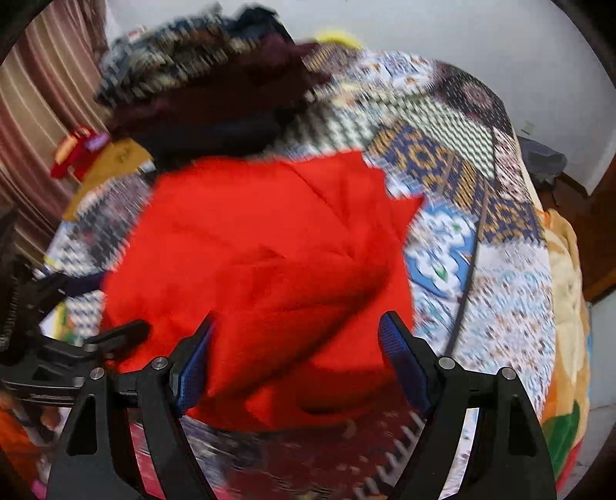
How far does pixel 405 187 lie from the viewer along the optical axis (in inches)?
10.48

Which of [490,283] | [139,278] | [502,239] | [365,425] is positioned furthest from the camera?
[502,239]

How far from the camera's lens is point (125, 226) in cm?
29.5

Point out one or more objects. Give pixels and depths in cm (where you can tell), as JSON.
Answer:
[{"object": "bedspread", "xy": [481, 230], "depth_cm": 23.2}, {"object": "striped curtain", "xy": [34, 115]}, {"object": "red garment", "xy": [266, 262]}]

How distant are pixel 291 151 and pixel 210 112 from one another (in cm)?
12.1

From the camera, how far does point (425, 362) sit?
0.230 ft

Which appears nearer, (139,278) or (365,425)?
(365,425)

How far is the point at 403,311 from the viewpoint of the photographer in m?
0.146

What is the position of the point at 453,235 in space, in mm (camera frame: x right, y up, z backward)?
(178, 22, -233)

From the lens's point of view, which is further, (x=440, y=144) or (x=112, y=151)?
(x=112, y=151)

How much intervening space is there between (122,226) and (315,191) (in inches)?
12.34

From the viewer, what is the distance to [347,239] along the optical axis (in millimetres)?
165

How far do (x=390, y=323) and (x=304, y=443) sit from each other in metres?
0.090

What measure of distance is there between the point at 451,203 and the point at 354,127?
0.558ft

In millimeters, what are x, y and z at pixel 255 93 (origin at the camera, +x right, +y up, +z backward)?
(-50, 183, -221)

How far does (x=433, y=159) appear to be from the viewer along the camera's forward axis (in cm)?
27.7

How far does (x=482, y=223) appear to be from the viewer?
0.236 metres

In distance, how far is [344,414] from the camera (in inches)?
4.47
